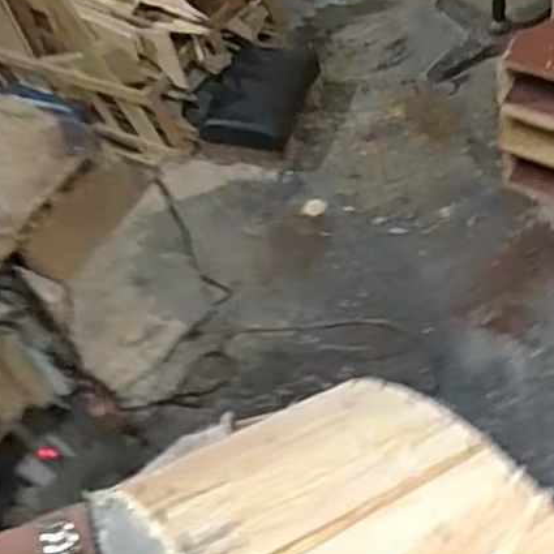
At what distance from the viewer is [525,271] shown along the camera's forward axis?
5.301ft

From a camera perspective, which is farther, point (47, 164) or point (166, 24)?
point (166, 24)

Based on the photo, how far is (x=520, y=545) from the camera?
323mm

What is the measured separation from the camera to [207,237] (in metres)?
1.775

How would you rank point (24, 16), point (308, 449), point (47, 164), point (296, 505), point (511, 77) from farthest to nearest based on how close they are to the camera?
point (24, 16), point (511, 77), point (47, 164), point (308, 449), point (296, 505)

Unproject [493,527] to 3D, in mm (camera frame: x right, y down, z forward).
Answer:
(91, 104, 328)

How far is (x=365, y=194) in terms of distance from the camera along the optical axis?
1.811 metres

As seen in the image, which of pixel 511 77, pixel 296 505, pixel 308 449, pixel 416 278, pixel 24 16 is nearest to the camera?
pixel 296 505

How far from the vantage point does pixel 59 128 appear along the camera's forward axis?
1.058 m

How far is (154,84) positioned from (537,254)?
93.5cm

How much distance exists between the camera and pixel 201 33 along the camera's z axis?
1819 mm

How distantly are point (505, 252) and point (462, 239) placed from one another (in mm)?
99

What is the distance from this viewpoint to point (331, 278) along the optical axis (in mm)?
1711

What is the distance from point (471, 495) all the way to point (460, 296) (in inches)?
52.07

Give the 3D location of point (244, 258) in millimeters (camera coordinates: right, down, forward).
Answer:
(-63, -42, 1756)

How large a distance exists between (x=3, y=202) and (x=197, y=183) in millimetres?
1020

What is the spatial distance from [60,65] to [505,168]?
3.486 ft

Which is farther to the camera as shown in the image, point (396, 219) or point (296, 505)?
point (396, 219)

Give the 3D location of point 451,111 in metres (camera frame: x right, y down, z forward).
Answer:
(0.425, -0.404, 1.873)

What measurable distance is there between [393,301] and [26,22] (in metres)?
1.049

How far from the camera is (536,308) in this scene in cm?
156.5

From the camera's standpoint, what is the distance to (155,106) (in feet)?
6.151

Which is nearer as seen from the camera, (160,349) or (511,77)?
(511,77)
